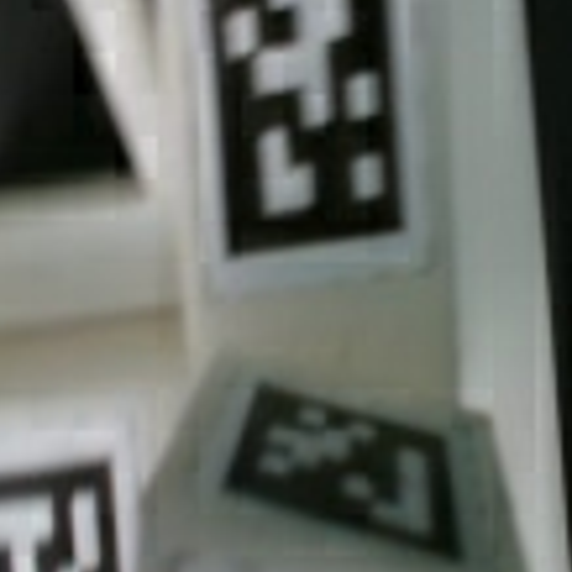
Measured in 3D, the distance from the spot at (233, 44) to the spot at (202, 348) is 1.9 centimetres.
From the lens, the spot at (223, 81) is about 8.9 centimetres away.
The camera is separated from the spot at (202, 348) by 9.3 centimetres.
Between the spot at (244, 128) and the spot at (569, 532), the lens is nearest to the spot at (244, 128).
